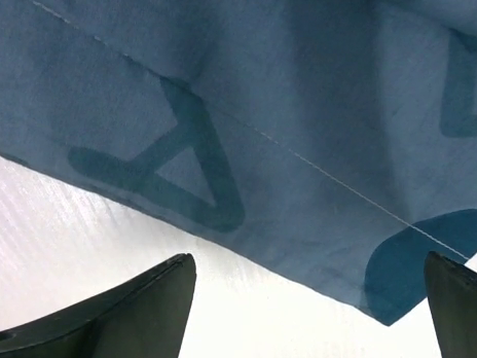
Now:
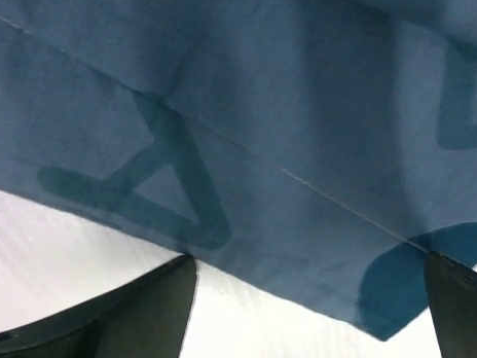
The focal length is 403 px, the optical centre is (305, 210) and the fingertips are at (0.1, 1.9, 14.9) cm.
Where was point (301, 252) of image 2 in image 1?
[311, 235]
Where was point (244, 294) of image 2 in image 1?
[255, 276]
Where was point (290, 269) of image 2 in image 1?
[300, 251]
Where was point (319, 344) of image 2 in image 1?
[325, 327]
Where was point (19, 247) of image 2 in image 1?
[46, 226]
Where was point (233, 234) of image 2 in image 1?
[247, 216]
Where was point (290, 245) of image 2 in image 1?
[300, 228]
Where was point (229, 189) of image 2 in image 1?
[245, 173]
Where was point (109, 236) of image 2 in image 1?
[130, 216]
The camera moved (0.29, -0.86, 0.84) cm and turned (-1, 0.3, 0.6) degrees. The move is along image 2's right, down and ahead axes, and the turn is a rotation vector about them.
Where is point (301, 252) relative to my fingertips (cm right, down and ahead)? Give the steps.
Match in image 1: (311, 235)
Lens distortion: small
Without the rotation = (311, 235) rotated by (1, -0.3, -0.6) degrees = (309, 228)
Shift in y = 228 - 252 = -24 px
Pixels from centre = 228 - 210 = 18 px
Depth = (focal length · move down - pixels from centre · move ahead) / shift = (403 · (-0.86) - 18 · 0.84) / (-24) = (-346.58 - 15.12) / (-24) = -361.7 / (-24) = 15.1 cm
Right of the camera = (x - centre x) · depth / focal length = (301 - 305) · 15.1 / 403 = -0.1 cm
Down from the camera = (y - centre y) · depth / focal length = (252 - 210) · 15.1 / 403 = 1.6 cm
From the fingertips = (right, down, depth) - fingertips = (-0.1, 1.6, 15.1) - (0.1, 1.9, 14.9) = (-0.2, -0.3, 0.2) cm
Between the fingers? yes
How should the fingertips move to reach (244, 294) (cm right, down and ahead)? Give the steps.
Match in image 1: (255, 276)
Lens distortion: small
Without the rotation = (255, 276) rotated by (1, -0.3, -0.6) degrees = (254, 269)
Shift in y = 269 - 294 = -25 px
Pixels from centre = 269 - 210 = 59 px
Depth = (focal length · move down - pixels from centre · move ahead) / shift = (403 · (-0.86) - 59 · 0.84) / (-25) = (-346.58 - 49.56) / (-25) = -396.14 / (-25) = 15.8 cm
Right of the camera = (x - centre x) · depth / focal length = (244 - 305) · 15.8 / 403 = -2.4 cm
Down from the camera = (y - centre y) · depth / focal length = (294 - 210) · 15.8 / 403 = 3.3 cm
From the fingertips = (right, down, depth) - fingertips = (-2.4, 3.3, 15.8) - (0.1, 1.9, 14.9) = (-2.5, 1.4, 0.9) cm
Between the fingers? maybe
